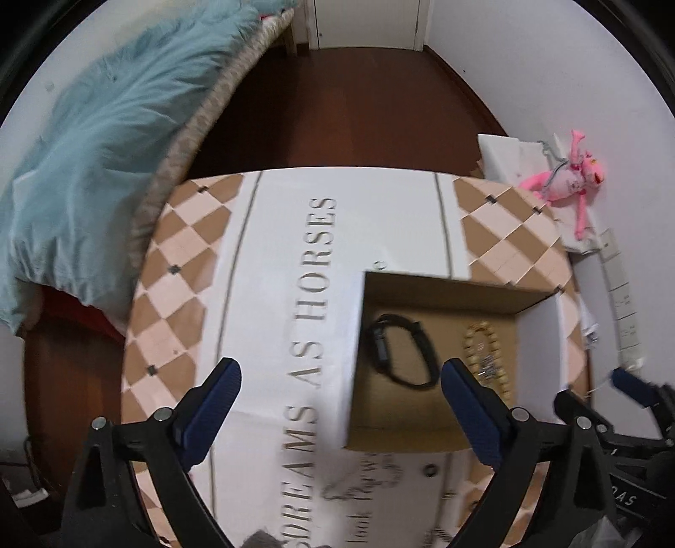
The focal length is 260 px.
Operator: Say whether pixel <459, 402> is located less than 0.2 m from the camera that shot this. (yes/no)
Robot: yes
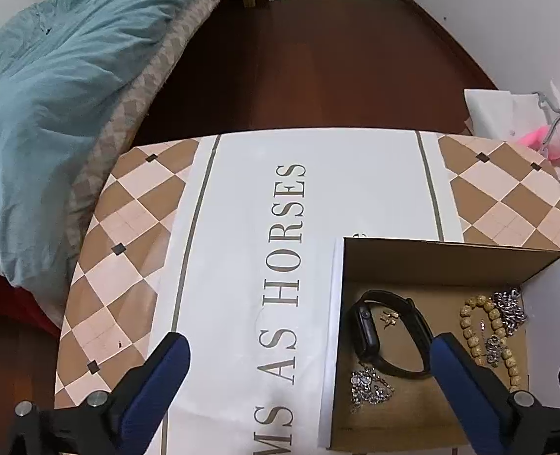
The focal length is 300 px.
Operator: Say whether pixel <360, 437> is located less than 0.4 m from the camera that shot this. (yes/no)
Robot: yes
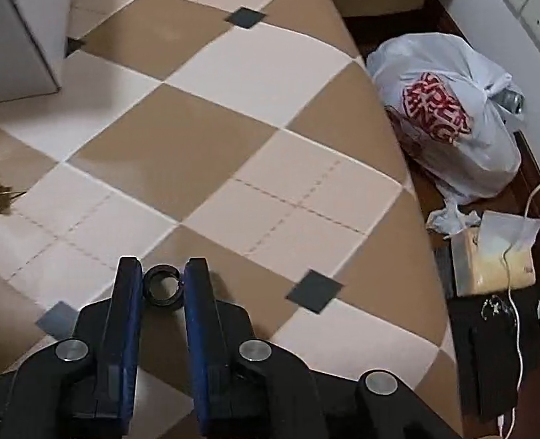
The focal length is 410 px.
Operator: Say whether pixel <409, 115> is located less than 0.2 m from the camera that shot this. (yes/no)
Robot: no
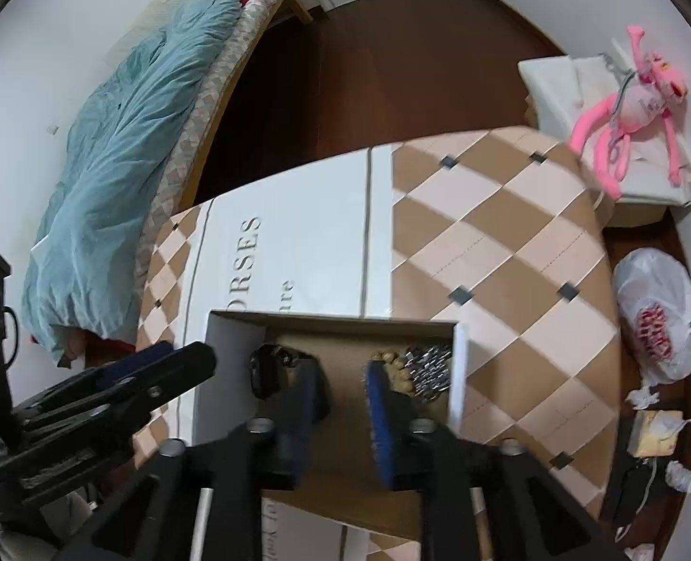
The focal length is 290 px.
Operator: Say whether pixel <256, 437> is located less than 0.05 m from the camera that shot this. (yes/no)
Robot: no
